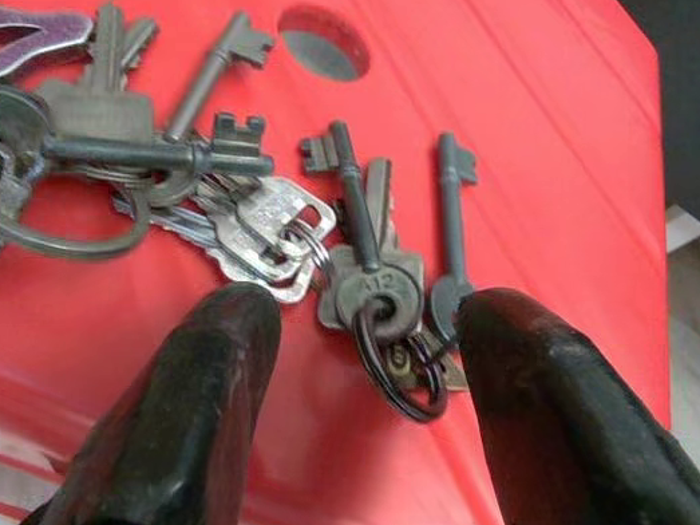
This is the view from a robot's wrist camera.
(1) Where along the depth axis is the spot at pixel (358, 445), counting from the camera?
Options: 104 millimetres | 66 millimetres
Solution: 104 millimetres
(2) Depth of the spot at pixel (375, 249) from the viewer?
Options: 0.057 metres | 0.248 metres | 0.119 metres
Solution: 0.119 metres
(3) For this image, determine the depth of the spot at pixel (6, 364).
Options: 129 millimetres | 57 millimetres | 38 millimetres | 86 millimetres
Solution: 86 millimetres
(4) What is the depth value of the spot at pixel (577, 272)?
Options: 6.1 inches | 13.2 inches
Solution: 6.1 inches
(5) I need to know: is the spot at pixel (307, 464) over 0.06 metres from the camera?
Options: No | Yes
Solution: Yes
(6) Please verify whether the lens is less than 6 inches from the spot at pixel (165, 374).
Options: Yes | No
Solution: Yes
